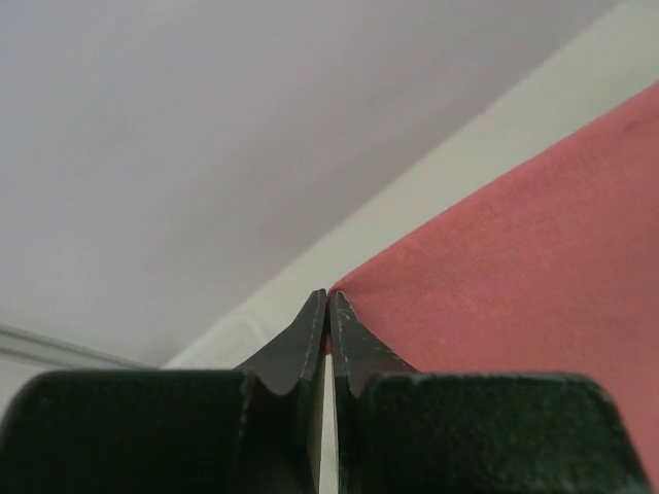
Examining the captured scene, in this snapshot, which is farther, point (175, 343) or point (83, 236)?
point (175, 343)

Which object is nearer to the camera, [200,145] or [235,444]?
[235,444]

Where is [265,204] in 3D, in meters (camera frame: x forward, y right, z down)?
(0.583, -0.097, -0.071)

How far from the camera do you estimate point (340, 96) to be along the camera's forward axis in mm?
520

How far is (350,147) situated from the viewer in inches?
23.25

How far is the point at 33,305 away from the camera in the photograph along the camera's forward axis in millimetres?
498

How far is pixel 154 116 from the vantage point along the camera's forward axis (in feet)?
1.379

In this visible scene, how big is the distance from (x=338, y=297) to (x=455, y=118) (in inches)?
23.95

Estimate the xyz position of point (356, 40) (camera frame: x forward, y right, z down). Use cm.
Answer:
(47.8, 2.9, -25.4)

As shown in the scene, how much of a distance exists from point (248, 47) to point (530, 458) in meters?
0.467

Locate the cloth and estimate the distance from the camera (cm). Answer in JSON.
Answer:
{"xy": [514, 268], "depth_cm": 20.4}

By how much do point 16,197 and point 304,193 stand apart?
34.5 cm

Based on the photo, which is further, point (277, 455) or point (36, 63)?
point (36, 63)

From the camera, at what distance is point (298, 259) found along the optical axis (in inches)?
27.53

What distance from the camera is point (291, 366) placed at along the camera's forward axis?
0.080 m

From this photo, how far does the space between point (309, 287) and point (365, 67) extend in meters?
0.341

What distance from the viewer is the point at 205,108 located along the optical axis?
44.2 cm

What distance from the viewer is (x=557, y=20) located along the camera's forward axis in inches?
24.33
